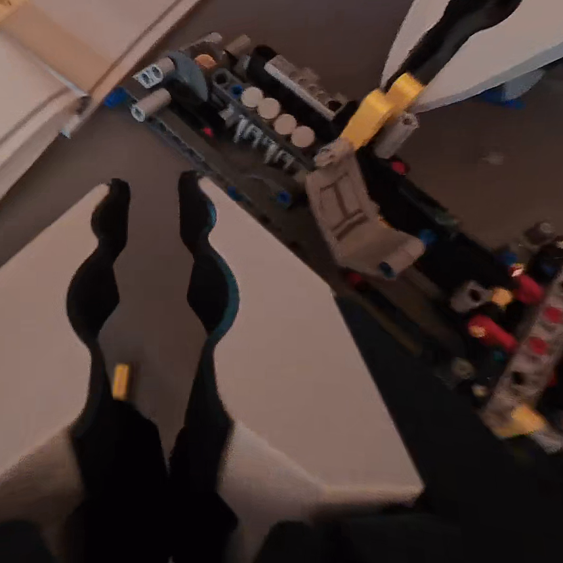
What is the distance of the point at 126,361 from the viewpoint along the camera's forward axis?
17.3 centimetres

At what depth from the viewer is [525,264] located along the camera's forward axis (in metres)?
0.239

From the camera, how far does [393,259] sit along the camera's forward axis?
177mm

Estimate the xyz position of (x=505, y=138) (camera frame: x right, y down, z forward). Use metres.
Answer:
(0.106, -0.074, 0.295)

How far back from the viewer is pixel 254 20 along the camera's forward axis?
26.6cm

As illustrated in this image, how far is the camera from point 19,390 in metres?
0.071

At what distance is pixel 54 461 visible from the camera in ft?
0.211

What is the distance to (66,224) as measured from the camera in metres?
0.107

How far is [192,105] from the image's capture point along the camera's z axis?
207mm

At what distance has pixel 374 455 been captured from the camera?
0.074 m

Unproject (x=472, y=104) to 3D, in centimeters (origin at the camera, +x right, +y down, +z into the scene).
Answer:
(9.3, -9.3, 29.7)

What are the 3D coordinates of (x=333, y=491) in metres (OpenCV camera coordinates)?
(0.005, 0.025, 0.069)
